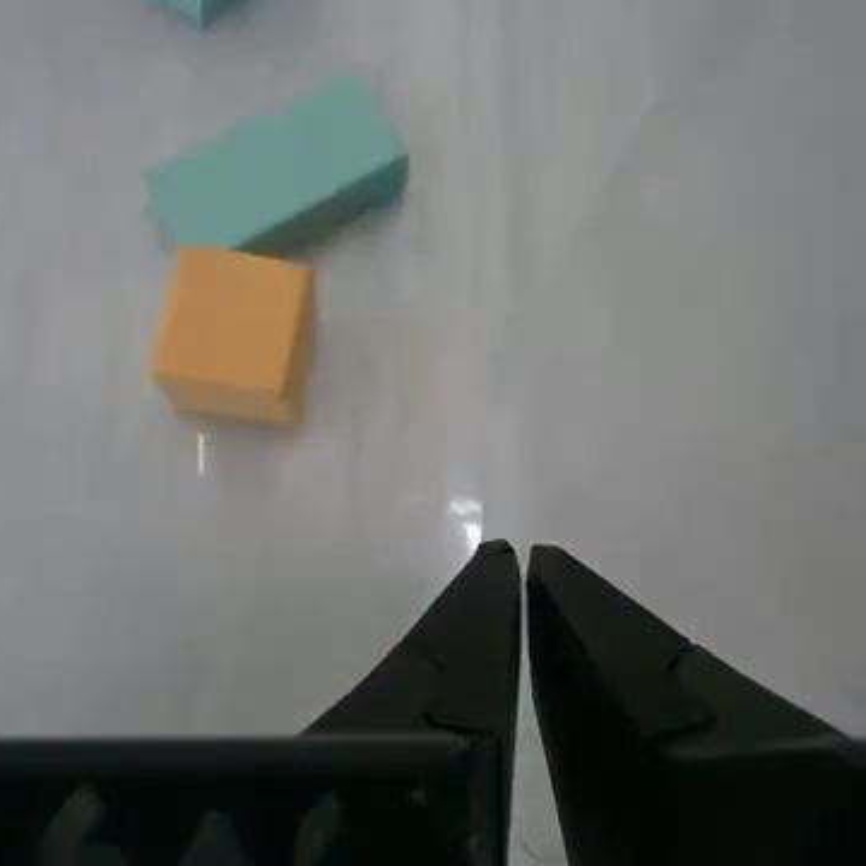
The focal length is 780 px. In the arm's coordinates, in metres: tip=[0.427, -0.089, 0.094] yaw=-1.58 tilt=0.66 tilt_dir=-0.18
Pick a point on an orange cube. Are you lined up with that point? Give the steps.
Orange cube: at (234, 333)
Spot straight below the gripper: (455, 620)
Gap right in the picture ≈ -0.052 m
Gap up in the picture ≈ 0.057 m
Picture right, in the arm's axes = (cos(yaw), sin(yaw)) = (cos(-1.58), sin(-1.58)) = (-0.009, -1.000)
Picture up, in the arm's axes = (-sin(yaw), cos(yaw)) = (1.000, -0.009)
Move = gap right * picture right + gap up * picture up = -0.052 * (-0.009, -1.000) + 0.057 * (1.000, -0.009) = (0.057, 0.051) m
New position = tip + move = (0.427, -0.089) + (0.057, 0.051) = (0.484, -0.038) m
Distance to move = sqrt(0.057^2 + 0.051^2) = 0.076 m
Lined up (within 0.02 m)? 0.076 >= 0.02, so no
